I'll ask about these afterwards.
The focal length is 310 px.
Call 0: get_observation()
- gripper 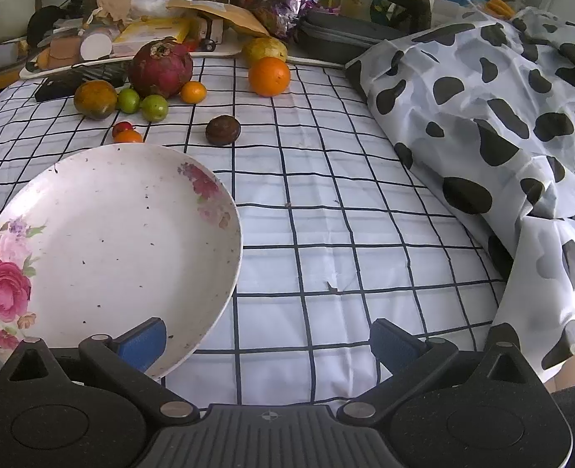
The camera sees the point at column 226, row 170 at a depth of 10.8 inches.
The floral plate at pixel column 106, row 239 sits 8.1 inches from the camera.
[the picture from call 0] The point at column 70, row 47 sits 13.3 inches from the camera.
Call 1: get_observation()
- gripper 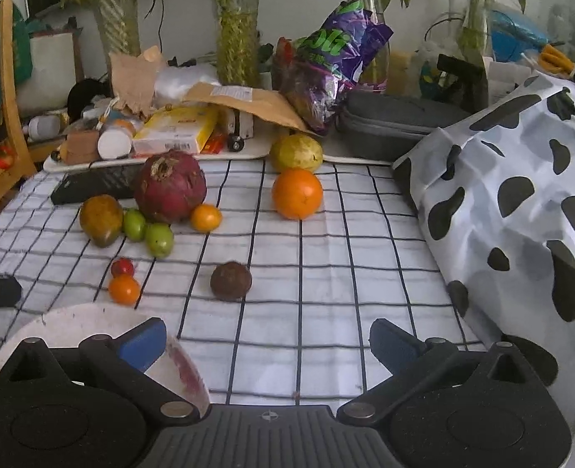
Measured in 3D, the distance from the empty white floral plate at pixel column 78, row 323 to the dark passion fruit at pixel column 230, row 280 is 5.2 inches.
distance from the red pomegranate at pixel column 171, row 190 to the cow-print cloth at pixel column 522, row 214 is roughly 13.8 inches
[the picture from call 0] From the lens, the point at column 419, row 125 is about 13.1 inches away.
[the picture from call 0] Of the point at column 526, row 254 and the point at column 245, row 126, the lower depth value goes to the point at column 526, row 254.
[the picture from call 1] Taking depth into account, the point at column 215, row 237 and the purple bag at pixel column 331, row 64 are 11.5 inches apart.
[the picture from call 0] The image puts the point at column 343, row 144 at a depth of 12.9 inches.
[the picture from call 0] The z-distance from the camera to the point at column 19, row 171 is 9.3 inches.
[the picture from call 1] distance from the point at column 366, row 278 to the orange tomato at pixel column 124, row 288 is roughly 8.3 inches
